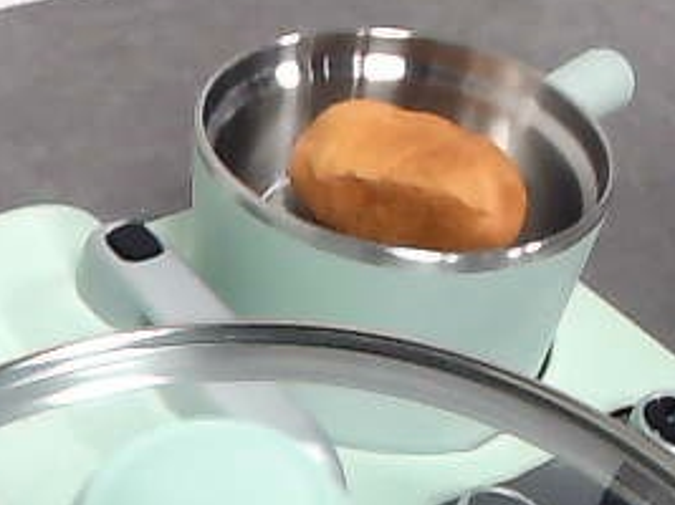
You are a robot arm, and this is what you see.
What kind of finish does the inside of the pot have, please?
Shiny, reflective metal

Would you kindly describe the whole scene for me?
An open, pale green pot with a metal interior holds a rounded brown item that looks like a bread roll or potato. In front of it is a transparent lid with a metal rim and a pale green knob. Other pale green surfaces and a few dark parts are around the pot, with a grey surface behind.

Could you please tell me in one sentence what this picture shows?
A brown, bread-like item sits inside a mint-green pot with a shiny metal interior, with a glass lid in the foreground.

So how far away from us is the spot at (468, 258) in this picture in cm? Digits only.
38.5

